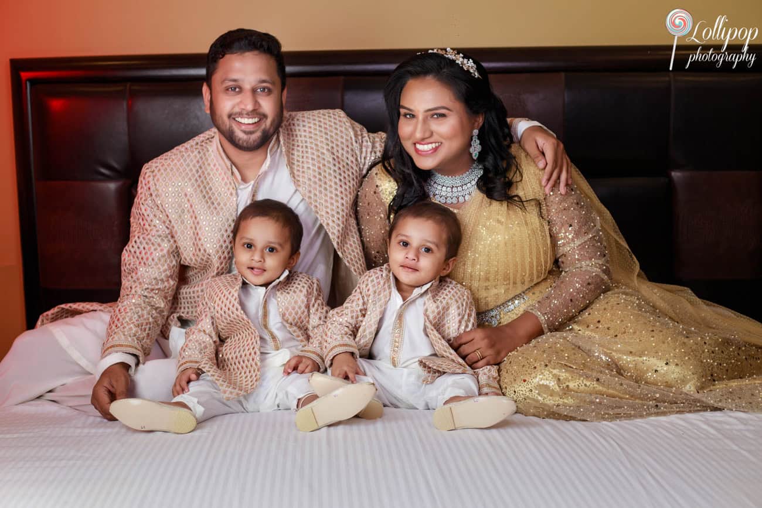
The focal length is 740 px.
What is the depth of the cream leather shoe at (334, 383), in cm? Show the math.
Edge pixels: (310, 376), (383, 413)
True size across the line of sight: about 19.4 cm
Size in pixels = sqrt((383 - 310)^2 + (413 - 376)^2) = 82 px
Distance = focal length * true size / size in pixels = 740 * 19.4 / 82 = 175.1 cm
